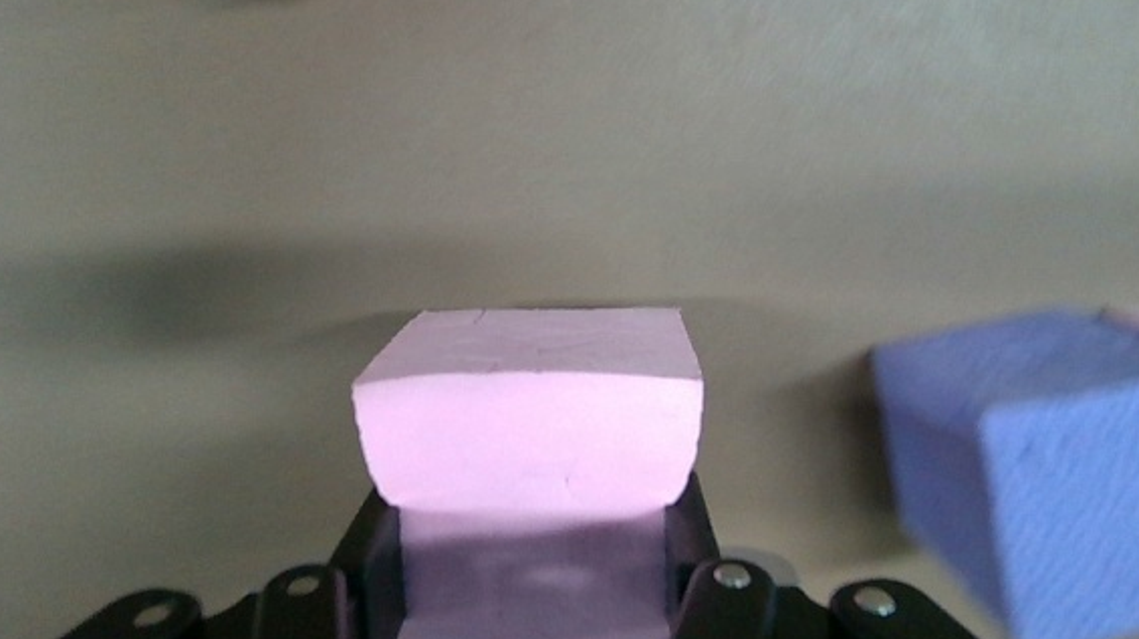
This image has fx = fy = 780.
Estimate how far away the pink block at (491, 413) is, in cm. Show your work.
Actual size ≈ 5.8 cm
Edge pixels: (357, 413), (700, 413)
Size in the image = 700 - 357 = 343 px
Depth = focal length · actual size / size in the image = 780 · 5.8 / 343 = 13.2 cm
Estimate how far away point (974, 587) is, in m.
0.19
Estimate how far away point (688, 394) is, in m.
0.13
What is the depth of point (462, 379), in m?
0.13
